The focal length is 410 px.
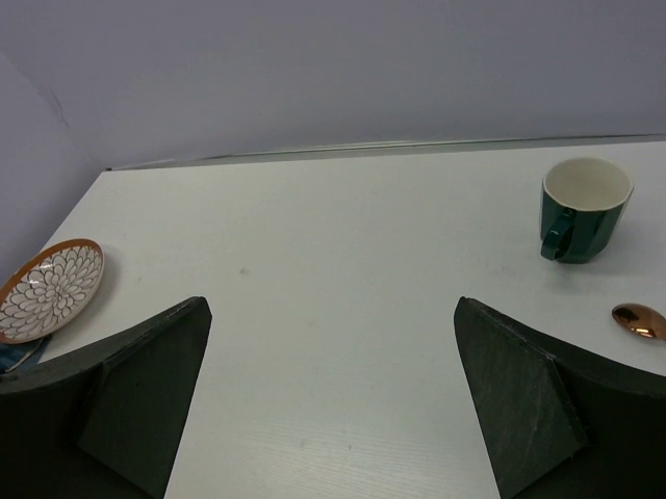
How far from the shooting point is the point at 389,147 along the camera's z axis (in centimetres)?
73.7

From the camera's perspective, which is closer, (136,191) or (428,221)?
(428,221)

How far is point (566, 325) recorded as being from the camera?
0.45m

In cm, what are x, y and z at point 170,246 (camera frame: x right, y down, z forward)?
(-27.5, -0.2, 70.6)

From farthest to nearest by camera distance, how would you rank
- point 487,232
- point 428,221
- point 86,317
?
point 86,317 → point 428,221 → point 487,232

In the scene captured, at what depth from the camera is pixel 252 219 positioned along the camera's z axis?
2.280 feet

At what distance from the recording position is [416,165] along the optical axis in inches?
26.53

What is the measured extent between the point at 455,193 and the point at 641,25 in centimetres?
30.1

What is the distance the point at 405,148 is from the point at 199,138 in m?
0.42

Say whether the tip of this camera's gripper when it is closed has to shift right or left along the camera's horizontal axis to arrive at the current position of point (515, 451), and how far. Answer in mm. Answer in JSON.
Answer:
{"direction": "right", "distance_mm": 45}

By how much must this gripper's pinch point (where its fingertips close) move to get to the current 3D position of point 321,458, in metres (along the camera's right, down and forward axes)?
(-0.009, 0.200, 0.278)

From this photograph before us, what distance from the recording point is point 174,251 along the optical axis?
0.70 meters

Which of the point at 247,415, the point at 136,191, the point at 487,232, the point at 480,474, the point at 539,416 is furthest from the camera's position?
the point at 136,191

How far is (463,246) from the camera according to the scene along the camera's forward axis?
0.55 meters

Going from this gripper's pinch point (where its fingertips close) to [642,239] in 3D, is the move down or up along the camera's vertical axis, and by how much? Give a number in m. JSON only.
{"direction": "up", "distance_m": 0.031}

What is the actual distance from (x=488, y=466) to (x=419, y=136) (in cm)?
52.5

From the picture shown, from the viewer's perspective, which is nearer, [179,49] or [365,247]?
[365,247]

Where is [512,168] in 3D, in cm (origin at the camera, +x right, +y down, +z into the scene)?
(27.6, -11.9, 61.5)

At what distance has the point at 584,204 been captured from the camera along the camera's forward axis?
0.43 m

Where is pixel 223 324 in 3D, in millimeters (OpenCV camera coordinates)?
(-148, 107, 569)

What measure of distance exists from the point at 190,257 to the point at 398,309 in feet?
1.18

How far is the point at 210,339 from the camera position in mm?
559

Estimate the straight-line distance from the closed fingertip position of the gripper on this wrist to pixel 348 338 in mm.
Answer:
369

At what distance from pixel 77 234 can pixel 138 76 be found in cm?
33.1

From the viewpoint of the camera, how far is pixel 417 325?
1.617 feet

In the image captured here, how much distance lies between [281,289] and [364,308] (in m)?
0.13
